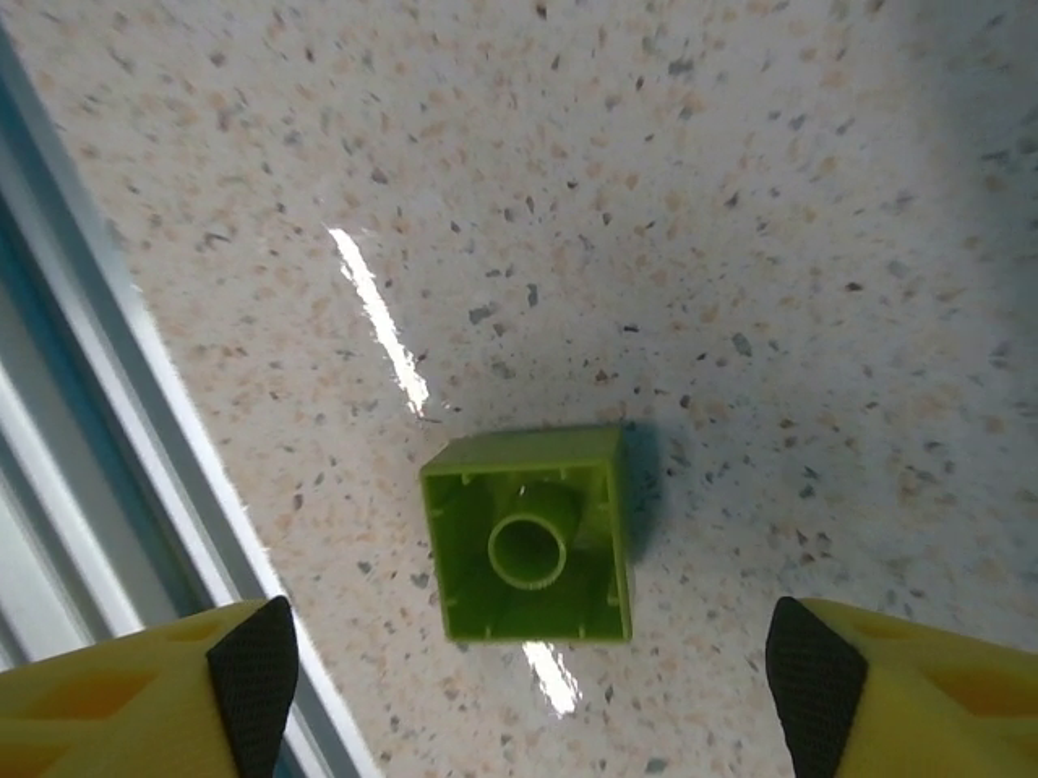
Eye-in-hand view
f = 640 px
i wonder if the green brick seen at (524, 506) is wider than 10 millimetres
Yes.
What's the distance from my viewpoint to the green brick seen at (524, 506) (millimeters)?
Around 106 millimetres.
